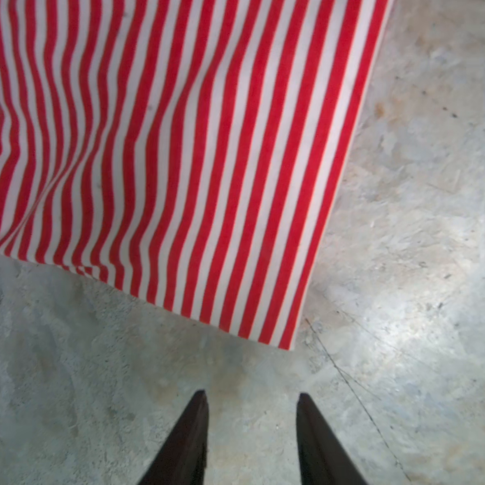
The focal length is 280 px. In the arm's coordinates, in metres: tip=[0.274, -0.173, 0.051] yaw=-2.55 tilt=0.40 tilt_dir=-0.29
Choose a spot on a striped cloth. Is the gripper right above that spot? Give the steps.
Striped cloth: at (136, 142)
Spot straight below the gripper: (272, 339)
Error right in the image ≈ -0.067 m
Error up in the image ≈ 0.089 m
Image right, in the arm's axes = (cos(yaw), sin(yaw)) = (cos(-2.55), sin(-2.55)) = (-0.830, -0.558)
Image up, in the arm's axes = (-sin(yaw), cos(yaw)) = (0.558, -0.830)
Move = error right × image right + error up × image up = -0.067 × (-0.830, -0.558) + 0.089 × (0.558, -0.830) = (0.105, -0.036) m
New position = tip + move = (0.274, -0.173) + (0.105, -0.036) = (0.379, -0.209) m
Distance to move = √(0.105² + (-0.036)²) = 0.111 m
Lined up (within 0.02 m)? 0.111 ≥ 0.02, so no
